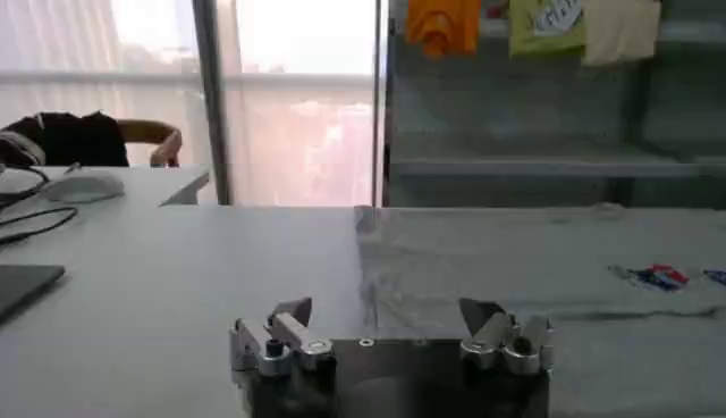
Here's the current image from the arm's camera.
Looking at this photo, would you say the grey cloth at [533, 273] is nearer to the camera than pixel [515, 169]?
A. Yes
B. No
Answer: A
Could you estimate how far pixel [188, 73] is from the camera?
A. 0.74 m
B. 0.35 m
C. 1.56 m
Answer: C
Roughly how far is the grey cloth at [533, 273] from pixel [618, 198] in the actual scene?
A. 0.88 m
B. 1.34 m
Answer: B
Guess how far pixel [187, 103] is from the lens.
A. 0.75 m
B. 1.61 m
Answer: B
